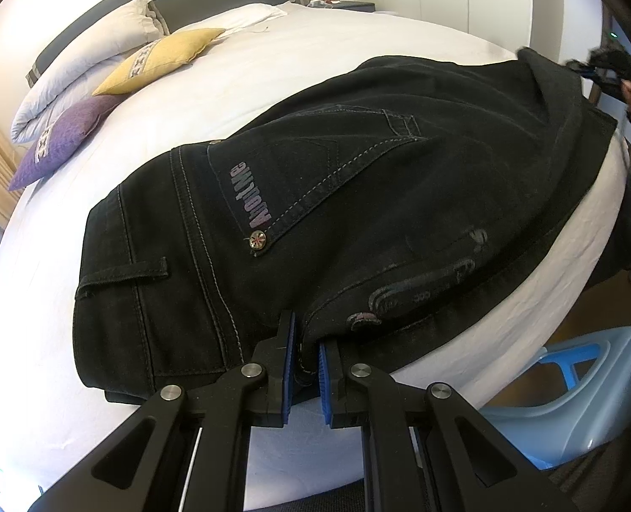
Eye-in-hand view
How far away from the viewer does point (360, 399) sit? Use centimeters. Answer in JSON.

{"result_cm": 7.3}

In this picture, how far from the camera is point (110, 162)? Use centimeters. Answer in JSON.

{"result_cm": 41.0}

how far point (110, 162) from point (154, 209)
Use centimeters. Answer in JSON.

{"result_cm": 44.7}

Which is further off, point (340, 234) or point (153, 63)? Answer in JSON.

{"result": "point (153, 63)"}

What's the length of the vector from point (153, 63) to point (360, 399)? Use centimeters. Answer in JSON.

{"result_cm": 112.2}

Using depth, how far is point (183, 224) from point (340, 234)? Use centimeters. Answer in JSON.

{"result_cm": 9.7}

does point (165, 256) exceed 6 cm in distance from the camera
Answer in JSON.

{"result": true}

